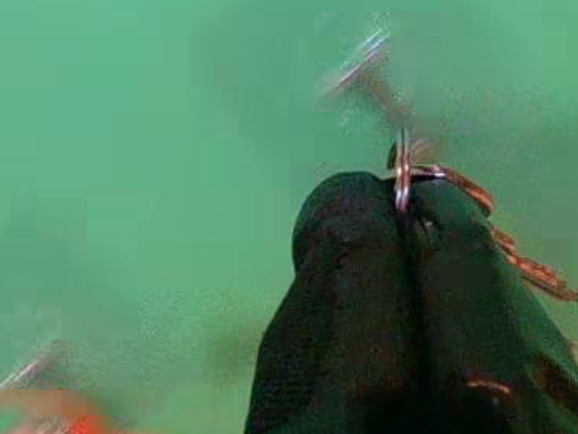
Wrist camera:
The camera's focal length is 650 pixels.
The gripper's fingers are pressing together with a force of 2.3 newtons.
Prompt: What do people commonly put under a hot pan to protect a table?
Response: A trivet

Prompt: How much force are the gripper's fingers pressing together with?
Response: They are pressing together with a force of 2.3 newtons.

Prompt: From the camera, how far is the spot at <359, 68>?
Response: 11.2cm.

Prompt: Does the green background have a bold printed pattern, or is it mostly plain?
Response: The green background is mostly plain.

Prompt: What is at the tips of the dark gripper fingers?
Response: A shiny metal ring is at the tips of the gripper fingers.

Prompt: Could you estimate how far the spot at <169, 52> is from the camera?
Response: 11.6cm.

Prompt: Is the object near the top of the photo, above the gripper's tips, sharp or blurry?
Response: It is blurry.

